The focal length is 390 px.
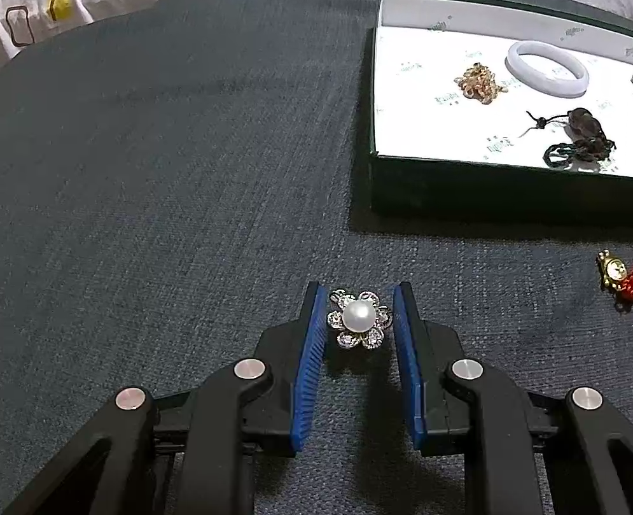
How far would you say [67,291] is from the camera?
6.29 inches

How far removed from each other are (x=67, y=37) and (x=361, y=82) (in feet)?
1.204

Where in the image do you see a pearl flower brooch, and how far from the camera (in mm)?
(358, 317), 121 mm

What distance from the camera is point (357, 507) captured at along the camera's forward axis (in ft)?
0.358

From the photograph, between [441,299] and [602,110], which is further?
[602,110]

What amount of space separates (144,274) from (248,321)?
54 millimetres

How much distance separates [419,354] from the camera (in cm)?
8.7

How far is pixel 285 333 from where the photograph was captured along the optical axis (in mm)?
101

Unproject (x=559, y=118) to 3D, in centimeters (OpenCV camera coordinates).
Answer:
(15.4, -8.5, 20.4)

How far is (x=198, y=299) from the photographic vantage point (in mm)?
155

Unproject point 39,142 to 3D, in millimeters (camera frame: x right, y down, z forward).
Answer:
(-207, -73, 228)

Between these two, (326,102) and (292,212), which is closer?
(292,212)

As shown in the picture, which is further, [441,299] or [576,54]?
[576,54]

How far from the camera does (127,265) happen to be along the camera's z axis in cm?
16.6

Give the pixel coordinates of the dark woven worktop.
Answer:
(137,170)

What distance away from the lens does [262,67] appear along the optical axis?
0.821ft

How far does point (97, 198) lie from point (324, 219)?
0.126 m

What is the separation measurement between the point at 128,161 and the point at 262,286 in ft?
0.389

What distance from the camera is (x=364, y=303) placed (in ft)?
0.402
